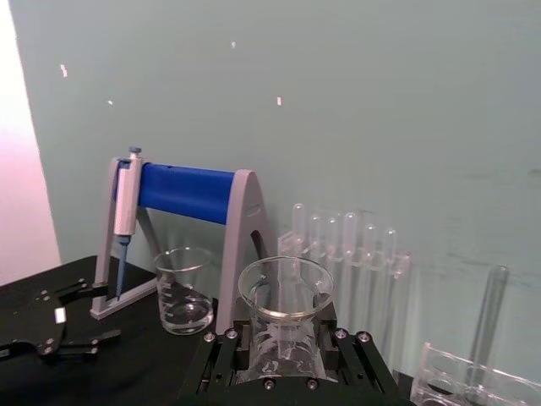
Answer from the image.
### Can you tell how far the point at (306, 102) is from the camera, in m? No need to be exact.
approx. 0.44m

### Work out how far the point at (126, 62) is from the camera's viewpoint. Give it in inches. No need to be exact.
approx. 25in

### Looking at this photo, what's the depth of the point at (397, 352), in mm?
approx. 444mm

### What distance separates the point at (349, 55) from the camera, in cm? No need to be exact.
approx. 40cm

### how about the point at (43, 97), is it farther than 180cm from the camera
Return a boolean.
false

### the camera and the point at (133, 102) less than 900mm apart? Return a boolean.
true

